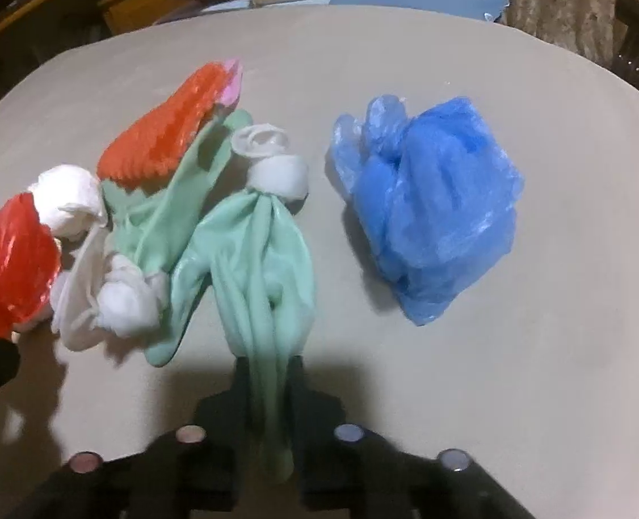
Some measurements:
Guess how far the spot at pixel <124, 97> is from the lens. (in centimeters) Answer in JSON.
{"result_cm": 30.3}
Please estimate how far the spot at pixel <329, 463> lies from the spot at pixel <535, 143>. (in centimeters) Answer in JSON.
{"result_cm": 23.3}
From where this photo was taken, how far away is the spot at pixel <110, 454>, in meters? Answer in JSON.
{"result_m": 0.113}
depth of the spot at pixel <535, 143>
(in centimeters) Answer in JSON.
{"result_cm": 19.8}
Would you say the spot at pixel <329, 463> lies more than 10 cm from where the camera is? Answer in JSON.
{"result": false}
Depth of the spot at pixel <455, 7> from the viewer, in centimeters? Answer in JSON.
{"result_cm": 38.7}
